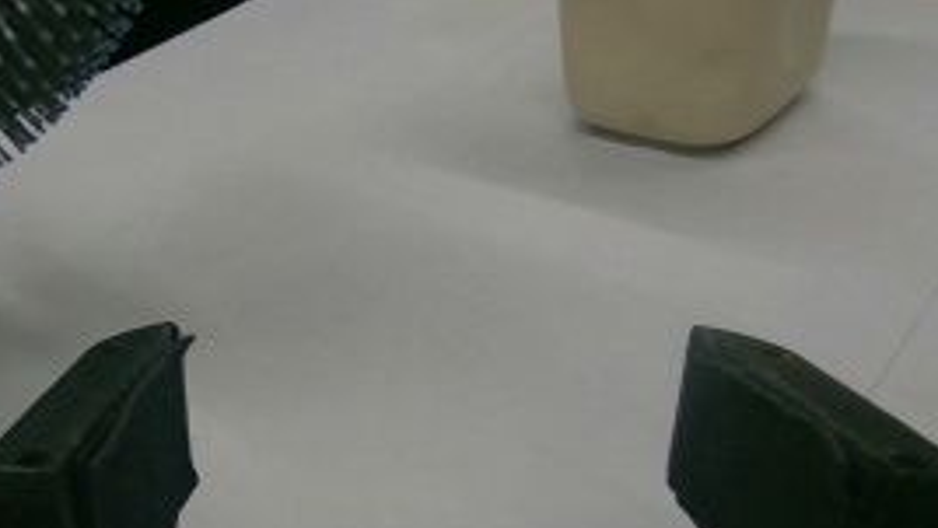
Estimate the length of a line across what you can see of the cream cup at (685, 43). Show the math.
Actual span ≈ 9.6 cm
Opposite edges: (561, 43), (824, 43)
Apparent span = 824 - 561 = 263 px
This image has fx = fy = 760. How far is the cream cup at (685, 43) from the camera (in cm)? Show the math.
Distance from the camera = focal length × actual span / apparent span = 760 × 9.6 / 263 = 27.7 cm
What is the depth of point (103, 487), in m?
0.07
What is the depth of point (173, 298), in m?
0.29
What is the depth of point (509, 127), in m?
0.34
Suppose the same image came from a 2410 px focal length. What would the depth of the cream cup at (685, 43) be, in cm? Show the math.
Distance from the camera = focal length × actual span / apparent span = 2410 × 9.6 / 263 = 88.0 cm
